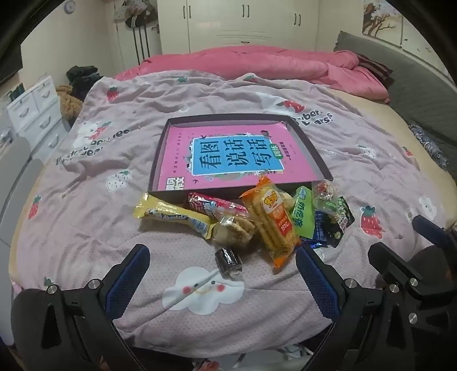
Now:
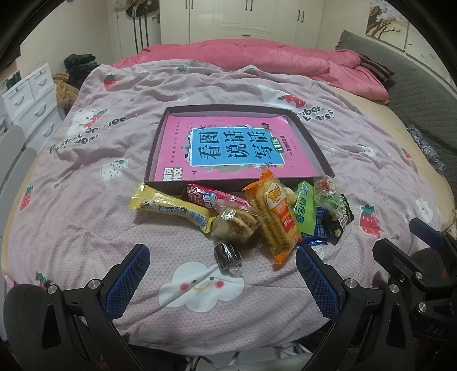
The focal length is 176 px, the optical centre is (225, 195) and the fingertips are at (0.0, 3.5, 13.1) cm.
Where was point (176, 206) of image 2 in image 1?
[178, 214]
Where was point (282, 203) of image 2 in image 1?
[279, 208]
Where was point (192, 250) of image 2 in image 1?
[194, 255]
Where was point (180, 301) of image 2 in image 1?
[183, 304]
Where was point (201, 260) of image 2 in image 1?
[203, 265]
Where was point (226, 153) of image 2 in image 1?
[226, 162]
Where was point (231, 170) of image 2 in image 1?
[231, 178]
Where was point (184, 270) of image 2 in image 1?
[187, 274]
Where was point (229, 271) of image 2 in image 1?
[230, 275]
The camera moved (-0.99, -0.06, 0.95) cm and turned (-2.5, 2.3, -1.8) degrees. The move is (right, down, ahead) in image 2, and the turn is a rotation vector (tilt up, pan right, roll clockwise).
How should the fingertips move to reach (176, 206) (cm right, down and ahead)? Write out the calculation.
In image 1: (178, 214)
Lens distortion: small
Without the rotation = (178, 214) rotated by (2.5, -2.3, 1.8) degrees = (170, 205)
Disparity in x = 170 − 176 = -6 px, too small to triangulate
Depth ≈ 21.1 cm
Right of the camera = (x − centre x) × depth / focal length = (176 − 225) × 21.1 / 176 = -5.9 cm
Down from the camera = (y − centre y) × depth / focal length = (206 − 195) × 21.1 / 176 = 1.3 cm
From the fingertips = (right, down, depth) − fingertips = (-5.9, 1.3, 21.1) − (0.0, 3.5, 13.1) = (-5.9, -2.2, 8.0) cm
Would closing now pinch that exact spot? no
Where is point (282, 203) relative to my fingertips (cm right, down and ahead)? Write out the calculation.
In image 1: (279, 208)
Lens distortion: too large to triangulate
Depth ≈ 19.7 cm
Right of the camera ≈ 6.7 cm
Down from the camera ≈ 1.0 cm
From the fingertips = (right, down, depth) − fingertips = (6.7, 1.0, 19.7) − (0.0, 3.5, 13.1) = (6.7, -2.5, 6.6) cm
Would closing now pinch that exact spot? no
